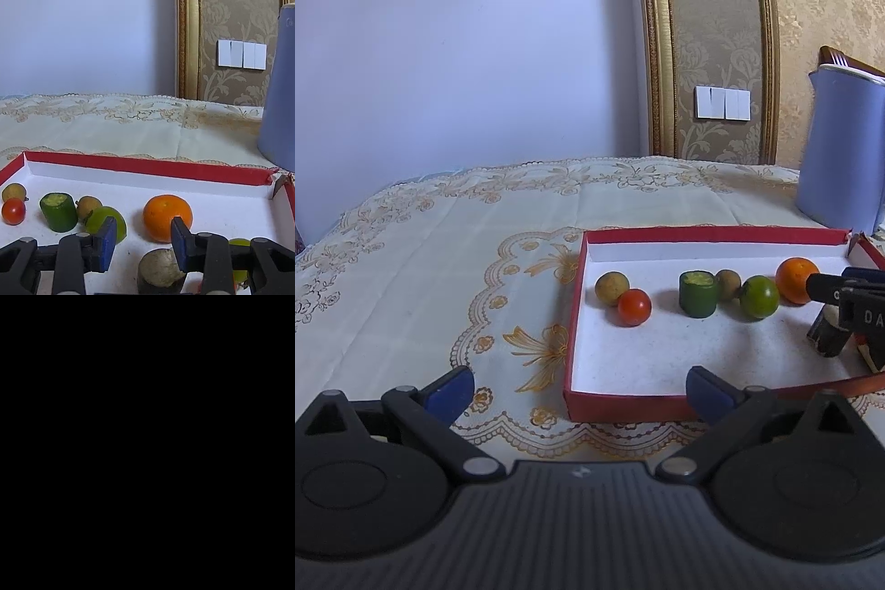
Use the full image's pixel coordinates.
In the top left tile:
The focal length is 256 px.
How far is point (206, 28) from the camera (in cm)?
71.7
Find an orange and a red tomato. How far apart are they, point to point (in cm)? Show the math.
Orange: at (164, 216), depth ≈ 20.6 cm
Red tomato: at (13, 211), depth ≈ 22.8 cm
Gap across the image ≈ 14.6 cm
Depth gap = 22.8 - 20.6 = 2.2 cm
Total distance = √(gap across the image² + depth gap²) = √(14.6² + 2.2²) = 14.8 cm
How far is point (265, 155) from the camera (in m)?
0.347
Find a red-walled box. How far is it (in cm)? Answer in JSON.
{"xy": [147, 166], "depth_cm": 27.9}
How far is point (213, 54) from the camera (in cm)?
75.6
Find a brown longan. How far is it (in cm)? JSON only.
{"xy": [13, 192], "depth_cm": 24.7}
